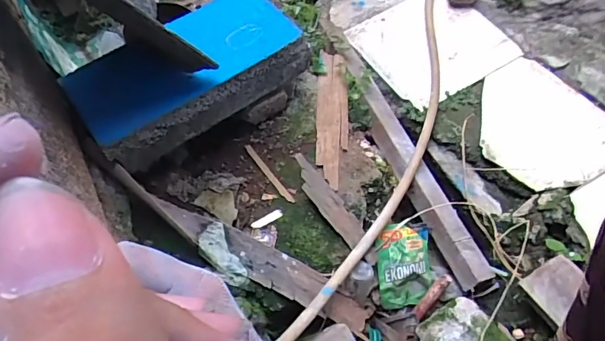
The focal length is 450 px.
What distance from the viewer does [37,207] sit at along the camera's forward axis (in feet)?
0.198

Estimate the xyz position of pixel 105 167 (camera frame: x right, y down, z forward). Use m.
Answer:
(-0.316, -0.006, 0.727)

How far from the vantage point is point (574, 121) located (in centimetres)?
84.7

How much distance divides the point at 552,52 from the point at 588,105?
0.154 metres

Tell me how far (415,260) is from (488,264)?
0.412 ft

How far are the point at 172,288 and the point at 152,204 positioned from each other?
0.526m

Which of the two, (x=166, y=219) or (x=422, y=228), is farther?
(x=422, y=228)

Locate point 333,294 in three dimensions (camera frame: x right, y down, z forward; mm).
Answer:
(49, 196, 714)

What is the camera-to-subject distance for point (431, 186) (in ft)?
2.778

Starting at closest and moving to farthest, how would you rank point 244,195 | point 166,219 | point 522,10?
1. point 166,219
2. point 244,195
3. point 522,10

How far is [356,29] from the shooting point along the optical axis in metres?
1.055

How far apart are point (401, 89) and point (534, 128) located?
0.367 metres

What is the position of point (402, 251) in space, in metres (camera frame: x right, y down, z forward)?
(0.175, 0.140, 0.788)

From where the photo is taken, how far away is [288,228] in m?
0.774

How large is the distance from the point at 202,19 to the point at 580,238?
0.723m

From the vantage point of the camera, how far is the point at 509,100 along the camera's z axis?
90.1 centimetres

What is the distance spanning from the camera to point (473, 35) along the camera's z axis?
101.6 cm

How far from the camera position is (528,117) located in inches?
34.07

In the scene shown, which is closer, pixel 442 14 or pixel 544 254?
pixel 544 254

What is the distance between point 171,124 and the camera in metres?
0.724

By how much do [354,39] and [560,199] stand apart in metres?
0.547

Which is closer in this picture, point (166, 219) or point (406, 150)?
point (166, 219)

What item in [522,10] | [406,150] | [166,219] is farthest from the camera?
[522,10]
